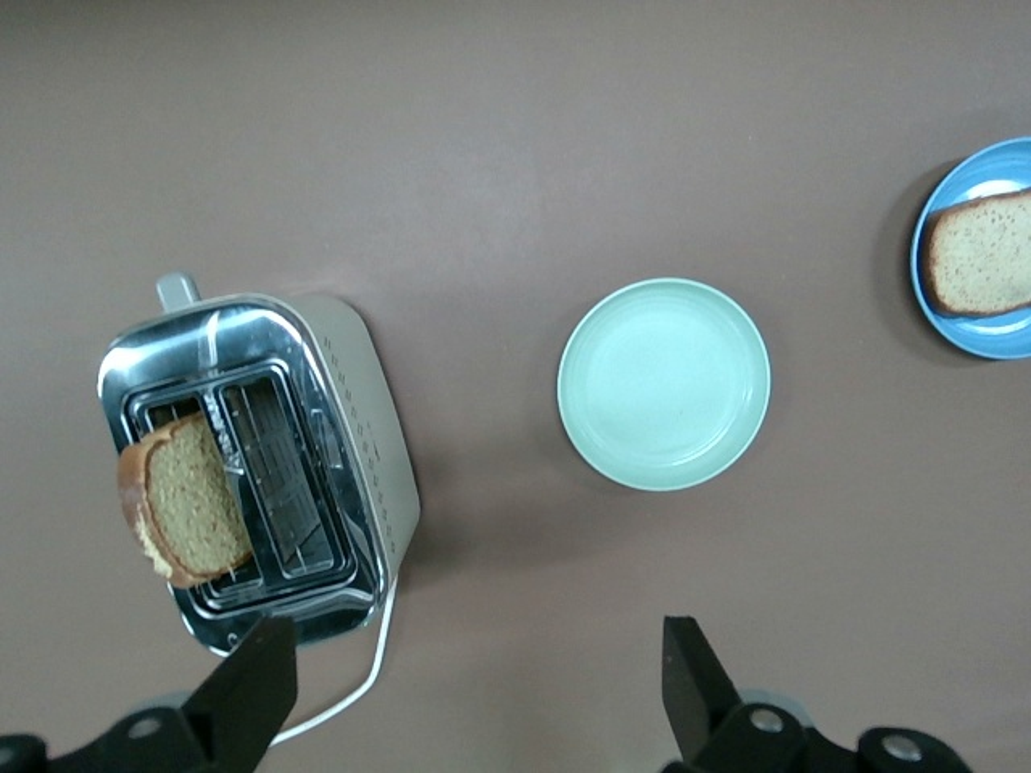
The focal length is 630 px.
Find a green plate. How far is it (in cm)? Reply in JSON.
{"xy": [664, 371], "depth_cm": 59.0}
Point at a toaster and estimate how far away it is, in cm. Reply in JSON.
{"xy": [284, 379], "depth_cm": 40.9}
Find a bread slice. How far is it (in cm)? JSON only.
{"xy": [181, 508], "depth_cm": 39.6}
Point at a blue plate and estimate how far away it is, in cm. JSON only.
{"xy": [1001, 168], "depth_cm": 56.5}
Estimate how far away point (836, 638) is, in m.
0.64
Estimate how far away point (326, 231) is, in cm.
57.0
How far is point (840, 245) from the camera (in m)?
0.58
